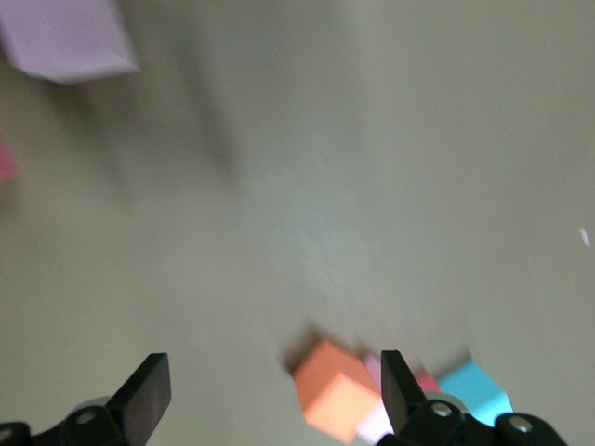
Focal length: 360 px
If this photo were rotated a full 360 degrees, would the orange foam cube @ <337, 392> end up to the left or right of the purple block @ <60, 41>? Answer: right
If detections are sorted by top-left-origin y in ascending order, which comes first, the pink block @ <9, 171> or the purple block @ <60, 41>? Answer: the purple block
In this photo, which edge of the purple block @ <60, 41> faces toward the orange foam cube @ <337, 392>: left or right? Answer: right
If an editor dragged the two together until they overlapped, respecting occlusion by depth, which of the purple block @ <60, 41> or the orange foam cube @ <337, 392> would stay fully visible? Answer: the purple block
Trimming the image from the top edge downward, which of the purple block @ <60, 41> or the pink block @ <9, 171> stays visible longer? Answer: the pink block
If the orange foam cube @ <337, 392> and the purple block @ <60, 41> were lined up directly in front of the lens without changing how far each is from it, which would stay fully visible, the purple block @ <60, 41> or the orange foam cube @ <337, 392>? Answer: the purple block
